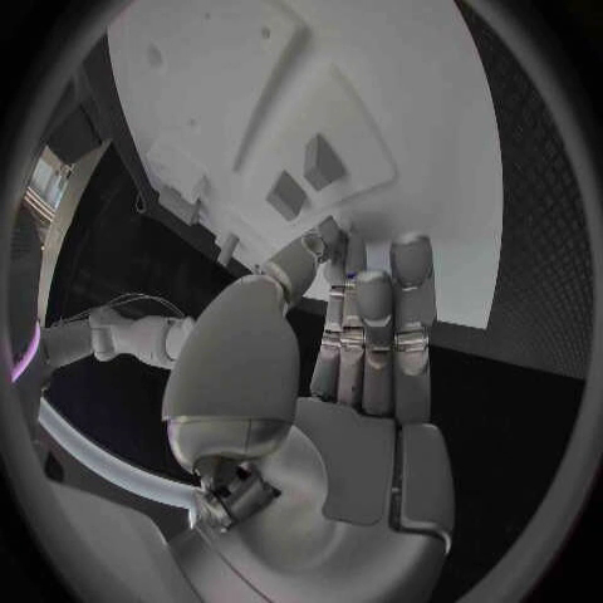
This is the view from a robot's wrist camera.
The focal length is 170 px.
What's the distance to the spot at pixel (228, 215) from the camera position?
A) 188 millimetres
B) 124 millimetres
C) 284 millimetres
A
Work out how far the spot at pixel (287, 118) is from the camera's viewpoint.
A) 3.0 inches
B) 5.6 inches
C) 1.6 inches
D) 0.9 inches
A
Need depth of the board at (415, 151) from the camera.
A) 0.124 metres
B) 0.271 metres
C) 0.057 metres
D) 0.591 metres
C
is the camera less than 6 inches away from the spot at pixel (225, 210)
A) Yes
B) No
B
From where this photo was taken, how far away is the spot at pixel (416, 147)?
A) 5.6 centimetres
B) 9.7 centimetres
A
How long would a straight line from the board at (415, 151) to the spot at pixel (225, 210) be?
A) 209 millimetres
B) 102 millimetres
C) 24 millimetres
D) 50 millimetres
A
